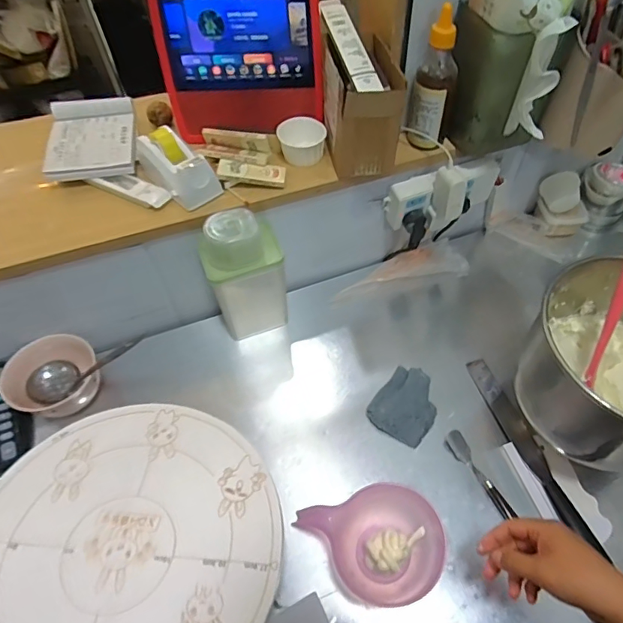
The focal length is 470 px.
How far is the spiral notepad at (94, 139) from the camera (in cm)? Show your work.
Edge pixels: (46, 143), (135, 143)
Actual size ≈ 12.1 cm
Apparent size = 135 − 46 = 89 px
Distance from the camera = focal length × actual size ÷ apparent size = 470 × 12.1 ÷ 89 = 63.9 cm
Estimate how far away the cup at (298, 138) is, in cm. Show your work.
Edge pixels: (275, 134), (326, 134)
Actual size ≈ 7.0 cm
Apparent size = 326 − 275 = 51 px
Distance from the camera = focal length × actual size ÷ apparent size = 470 × 7.0 ÷ 51 = 64.5 cm
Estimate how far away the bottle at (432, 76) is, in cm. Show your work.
Edge pixels: (450, 2), (419, 149)
Actual size ≈ 20.3 cm
Apparent size = √((450 − 419)² + (149 − 2)²) = 150 px
Distance from the camera = focal length × actual size ÷ apparent size = 470 × 20.3 ÷ 150 = 63.6 cm
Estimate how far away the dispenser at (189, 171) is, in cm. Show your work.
Edge pixels: (138, 136), (214, 200)
Actual size ≈ 12.6 cm
Apparent size = √((214 − 138)² + (200 − 136)²) = 99 px
Distance from the camera = focal length × actual size ÷ apparent size = 470 × 12.6 ÷ 99 = 59.8 cm
